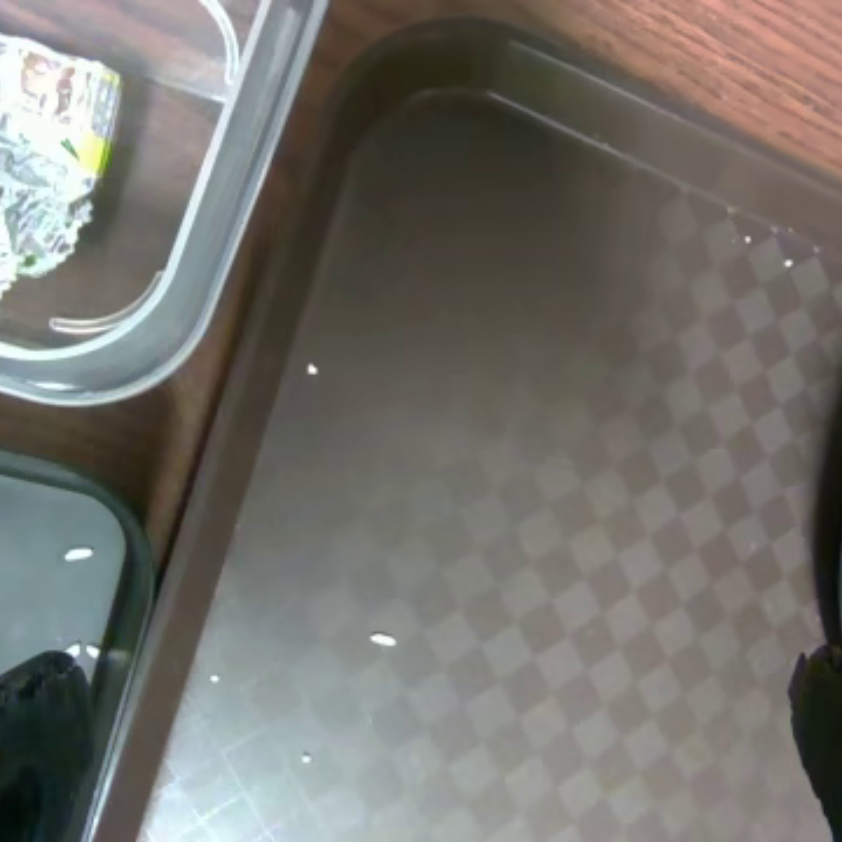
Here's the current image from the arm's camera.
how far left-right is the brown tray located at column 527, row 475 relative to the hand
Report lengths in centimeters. 2.7 cm right
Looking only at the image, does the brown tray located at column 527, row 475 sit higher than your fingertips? yes
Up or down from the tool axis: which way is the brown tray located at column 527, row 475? down
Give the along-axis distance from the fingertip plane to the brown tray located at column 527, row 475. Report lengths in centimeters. 12.3 cm
